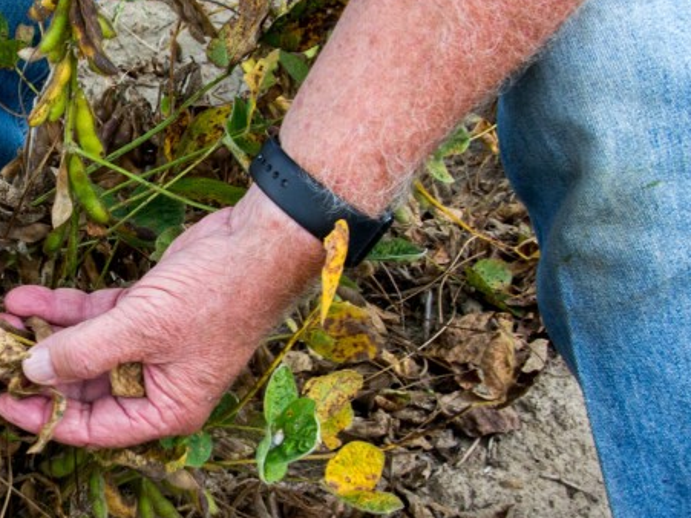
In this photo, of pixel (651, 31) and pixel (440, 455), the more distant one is pixel (440, 455).
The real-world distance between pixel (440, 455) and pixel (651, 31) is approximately 34.7 cm.
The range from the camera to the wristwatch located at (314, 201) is 79.8 cm.
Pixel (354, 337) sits 94.2 cm from the camera.
